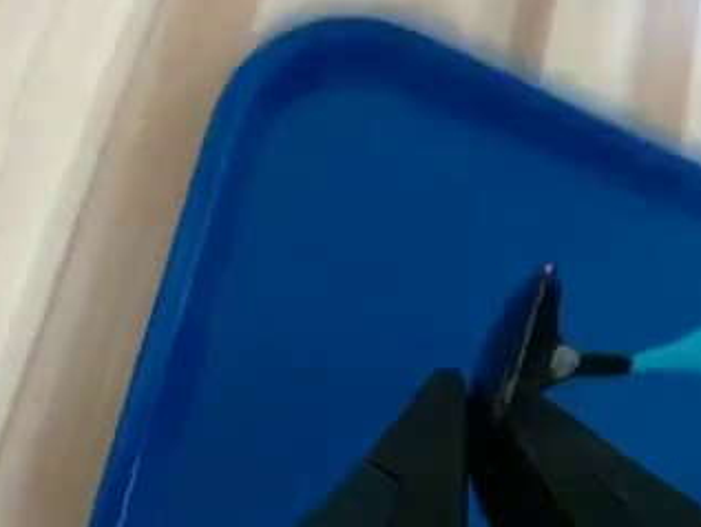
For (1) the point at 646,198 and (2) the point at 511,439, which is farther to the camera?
(1) the point at 646,198

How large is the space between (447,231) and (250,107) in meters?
0.095

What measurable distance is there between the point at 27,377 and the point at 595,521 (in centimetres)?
21.8

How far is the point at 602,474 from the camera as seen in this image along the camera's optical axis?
2.71 inches

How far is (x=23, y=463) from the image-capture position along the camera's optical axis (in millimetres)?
233

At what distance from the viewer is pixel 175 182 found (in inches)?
10.47

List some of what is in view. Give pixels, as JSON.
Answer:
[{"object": "light blue handle", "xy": [691, 350]}]

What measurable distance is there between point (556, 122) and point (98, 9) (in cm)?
19.0

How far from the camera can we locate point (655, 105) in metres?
0.355

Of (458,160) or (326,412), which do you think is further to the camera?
(458,160)

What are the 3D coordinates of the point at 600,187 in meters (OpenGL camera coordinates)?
(0.119, 0.036, -0.331)

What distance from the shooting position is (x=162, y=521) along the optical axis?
9.51 inches

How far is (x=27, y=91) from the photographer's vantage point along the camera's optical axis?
0.836 feet

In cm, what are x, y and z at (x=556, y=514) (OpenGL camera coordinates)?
(2.0, -2.4, -6.6)

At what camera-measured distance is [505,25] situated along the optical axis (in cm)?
33.2

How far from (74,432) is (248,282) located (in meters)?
0.077

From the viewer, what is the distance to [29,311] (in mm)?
242

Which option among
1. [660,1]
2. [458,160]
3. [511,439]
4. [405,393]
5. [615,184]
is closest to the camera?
[511,439]
